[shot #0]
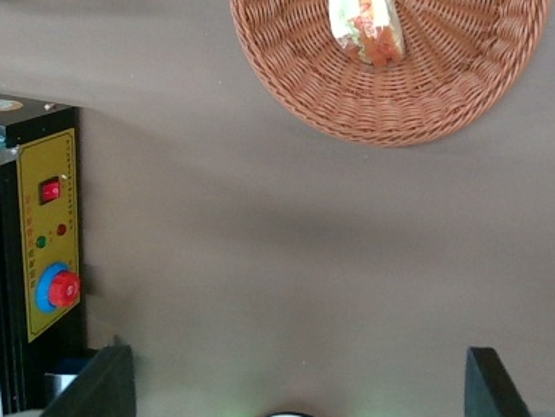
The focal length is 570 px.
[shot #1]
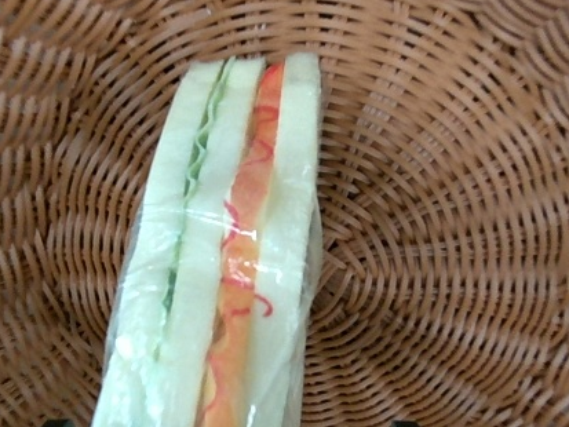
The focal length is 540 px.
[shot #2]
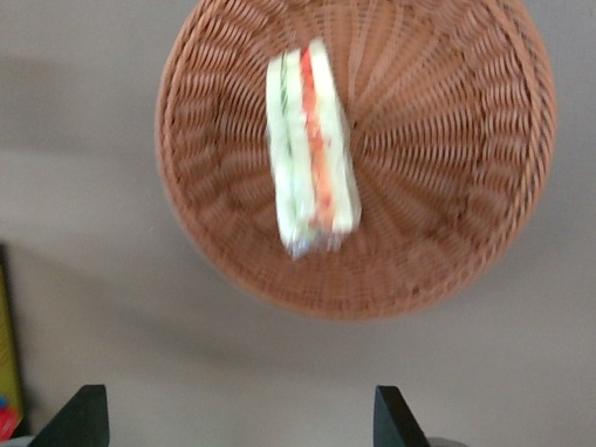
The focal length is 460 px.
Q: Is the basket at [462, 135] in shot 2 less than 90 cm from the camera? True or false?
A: true
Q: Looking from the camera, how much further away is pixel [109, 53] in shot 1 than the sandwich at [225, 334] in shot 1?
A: From the camera, pixel [109, 53] in shot 1 is more distant than the sandwich at [225, 334] in shot 1 by 7.2 cm.
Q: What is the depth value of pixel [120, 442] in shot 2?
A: The depth at pixel [120, 442] in shot 2 is 57.4 cm.
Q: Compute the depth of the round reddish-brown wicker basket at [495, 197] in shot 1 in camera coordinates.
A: By my estimate, the round reddish-brown wicker basket at [495, 197] in shot 1 is 20.4 cm from the camera.
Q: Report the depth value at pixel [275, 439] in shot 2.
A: The distance between the lens and pixel [275, 439] in shot 2 is 53.4 cm.
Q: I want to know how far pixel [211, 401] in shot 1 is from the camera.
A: Pixel [211, 401] in shot 1 lies at roughly 12.8 cm from the camera.
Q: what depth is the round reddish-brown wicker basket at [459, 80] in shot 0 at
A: The depth of the round reddish-brown wicker basket at [459, 80] in shot 0 is 53.1 cm.
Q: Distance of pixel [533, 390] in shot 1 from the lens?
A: The distance from the camera to pixel [533, 390] in shot 1 comes out to 22.1 cm.
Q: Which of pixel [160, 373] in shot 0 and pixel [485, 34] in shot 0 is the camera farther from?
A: Between pixel [160, 373] in shot 0 and pixel [485, 34] in shot 0, the one lying at greater depth is pixel [160, 373] in shot 0.
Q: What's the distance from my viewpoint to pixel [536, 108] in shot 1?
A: The distance between the lens and pixel [536, 108] in shot 1 is 19.7 cm.
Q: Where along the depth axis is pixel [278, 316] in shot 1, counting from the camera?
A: Looking through the camera, pixel [278, 316] in shot 1 is about 13.8 cm away.
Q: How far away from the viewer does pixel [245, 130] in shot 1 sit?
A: The camera sees pixel [245, 130] in shot 1 at a depth of 16.0 cm.
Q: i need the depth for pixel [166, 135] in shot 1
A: The photo places pixel [166, 135] in shot 1 at a depth of 16.5 cm.
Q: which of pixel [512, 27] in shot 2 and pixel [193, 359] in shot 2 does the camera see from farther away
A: Between pixel [193, 359] in shot 2 and pixel [512, 27] in shot 2, the one that lies farther from the camera is pixel [193, 359] in shot 2.
